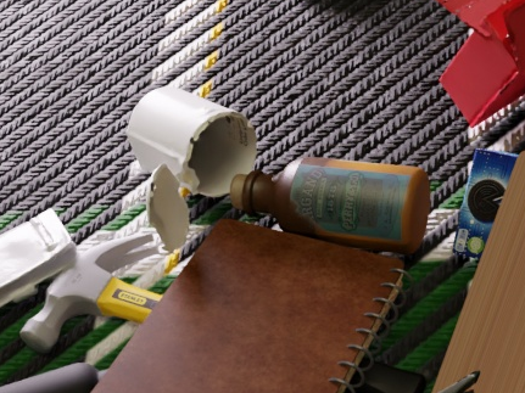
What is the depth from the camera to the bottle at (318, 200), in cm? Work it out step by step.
Opposite edges: (229, 189), (429, 212)
Real size parallel to the image plane ≈ 16.1 cm
Apparent size = √((429 - 229)² + (212 - 189)²) = 201 px
Focal length ≈ 1120 px
Distance = focal length × real size / apparent size = 1120 × 16.1 / 201 = 89.7 cm
